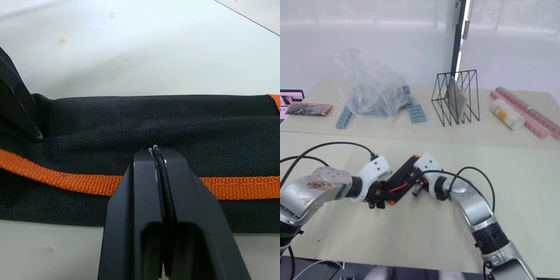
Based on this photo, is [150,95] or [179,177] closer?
[179,177]

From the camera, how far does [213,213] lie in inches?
2.44

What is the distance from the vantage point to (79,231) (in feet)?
0.310

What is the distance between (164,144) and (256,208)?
47 mm

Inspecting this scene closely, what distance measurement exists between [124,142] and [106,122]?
1.8 centimetres

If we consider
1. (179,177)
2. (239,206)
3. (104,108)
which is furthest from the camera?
(104,108)

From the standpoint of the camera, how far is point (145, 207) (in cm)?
6.1

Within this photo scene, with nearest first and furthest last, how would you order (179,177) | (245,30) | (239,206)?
1. (179,177)
2. (239,206)
3. (245,30)

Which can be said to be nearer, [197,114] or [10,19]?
[197,114]

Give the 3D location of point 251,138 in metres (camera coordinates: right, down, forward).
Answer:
(0.051, -0.001, 0.107)

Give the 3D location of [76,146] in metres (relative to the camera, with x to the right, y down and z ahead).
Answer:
(-0.030, 0.003, 0.109)

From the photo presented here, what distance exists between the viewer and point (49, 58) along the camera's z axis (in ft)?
0.562

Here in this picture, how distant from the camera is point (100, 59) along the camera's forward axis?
168 mm

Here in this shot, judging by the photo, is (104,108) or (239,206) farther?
(104,108)

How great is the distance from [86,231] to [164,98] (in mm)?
80

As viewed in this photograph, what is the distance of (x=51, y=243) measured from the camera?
0.092 metres

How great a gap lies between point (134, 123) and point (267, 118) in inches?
2.54

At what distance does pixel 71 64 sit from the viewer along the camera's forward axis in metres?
0.166

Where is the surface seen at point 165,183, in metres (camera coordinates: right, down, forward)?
(0.008, 0.013, 0.069)

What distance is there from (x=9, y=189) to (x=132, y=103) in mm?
74

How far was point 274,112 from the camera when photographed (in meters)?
0.123

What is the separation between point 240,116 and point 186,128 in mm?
33

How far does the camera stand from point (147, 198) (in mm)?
64
